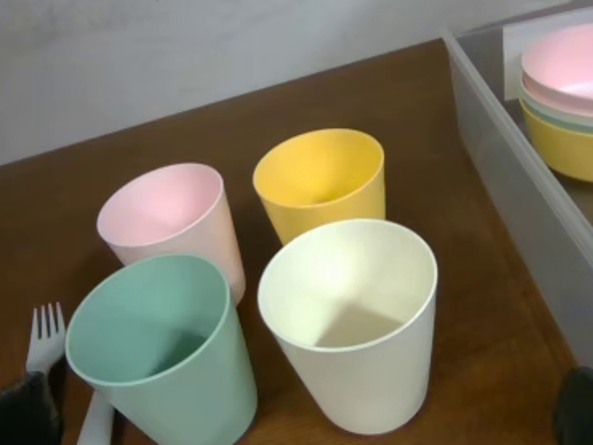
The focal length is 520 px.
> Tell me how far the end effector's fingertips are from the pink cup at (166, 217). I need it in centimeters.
26.5
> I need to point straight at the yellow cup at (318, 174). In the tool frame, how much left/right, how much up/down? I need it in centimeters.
right by 0.4, then down by 5.3
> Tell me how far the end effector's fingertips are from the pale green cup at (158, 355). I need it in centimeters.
21.8
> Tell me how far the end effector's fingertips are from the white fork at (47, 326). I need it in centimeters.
33.2
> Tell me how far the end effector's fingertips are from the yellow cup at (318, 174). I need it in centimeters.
24.8
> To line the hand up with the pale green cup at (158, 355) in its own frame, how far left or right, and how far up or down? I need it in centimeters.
left by 8.6, then down by 12.7
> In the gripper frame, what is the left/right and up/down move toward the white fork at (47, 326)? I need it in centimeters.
left by 18.7, then down by 16.1
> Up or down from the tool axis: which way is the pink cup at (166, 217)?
down
